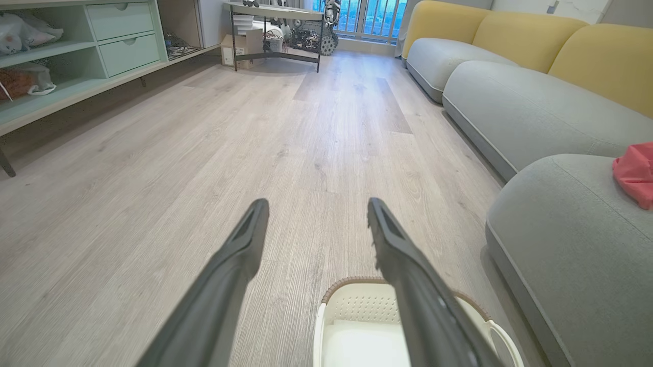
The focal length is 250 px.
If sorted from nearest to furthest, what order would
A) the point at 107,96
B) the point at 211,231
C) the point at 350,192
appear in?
the point at 211,231 → the point at 350,192 → the point at 107,96

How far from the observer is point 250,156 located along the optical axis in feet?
3.396

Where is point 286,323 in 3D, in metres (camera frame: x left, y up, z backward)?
(0.079, -0.317, -0.524)

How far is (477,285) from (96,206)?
1.120 m

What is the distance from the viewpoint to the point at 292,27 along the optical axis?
322.6 centimetres

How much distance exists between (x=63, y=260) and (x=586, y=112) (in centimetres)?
162.1

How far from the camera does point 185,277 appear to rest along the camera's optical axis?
0.586 m

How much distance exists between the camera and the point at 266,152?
107.5 centimetres

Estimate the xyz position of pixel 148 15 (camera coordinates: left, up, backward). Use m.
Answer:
(0.907, 0.827, -1.242)

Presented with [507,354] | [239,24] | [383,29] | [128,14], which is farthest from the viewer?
[383,29]

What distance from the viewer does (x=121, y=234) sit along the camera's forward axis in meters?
0.665

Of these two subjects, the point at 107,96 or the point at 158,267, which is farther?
the point at 107,96

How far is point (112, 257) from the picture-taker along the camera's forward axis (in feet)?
1.996

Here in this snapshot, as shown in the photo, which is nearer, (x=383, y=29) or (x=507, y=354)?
(x=507, y=354)

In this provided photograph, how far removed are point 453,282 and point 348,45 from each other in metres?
3.555

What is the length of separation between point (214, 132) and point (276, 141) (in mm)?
301

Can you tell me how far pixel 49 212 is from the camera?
2.294 ft

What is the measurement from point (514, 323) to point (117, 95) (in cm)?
206.6

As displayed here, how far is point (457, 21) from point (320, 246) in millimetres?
2874

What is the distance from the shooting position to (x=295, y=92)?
1.775 metres

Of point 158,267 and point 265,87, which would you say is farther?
point 265,87

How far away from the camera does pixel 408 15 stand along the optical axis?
3.222 m

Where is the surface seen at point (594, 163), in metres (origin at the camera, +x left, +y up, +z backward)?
(-0.579, 0.025, -0.502)
